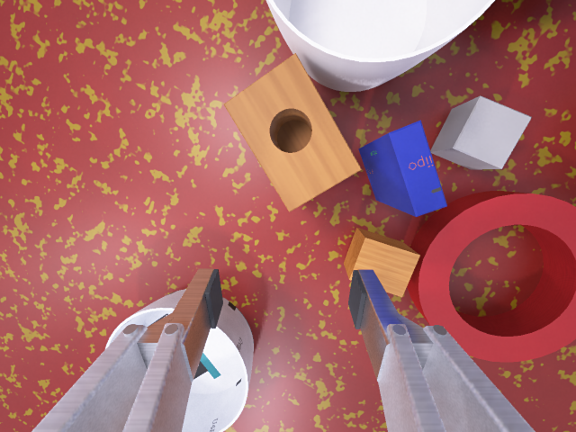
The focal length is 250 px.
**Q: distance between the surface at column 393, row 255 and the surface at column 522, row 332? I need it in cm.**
about 10.5cm

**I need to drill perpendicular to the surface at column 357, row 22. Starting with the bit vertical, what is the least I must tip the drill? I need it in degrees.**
about 0°

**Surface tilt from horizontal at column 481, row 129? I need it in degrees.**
about 0°

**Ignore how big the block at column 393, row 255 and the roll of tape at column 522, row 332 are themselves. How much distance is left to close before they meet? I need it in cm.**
about 0.6cm

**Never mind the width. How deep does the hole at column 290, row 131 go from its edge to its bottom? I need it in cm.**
about 2.7cm

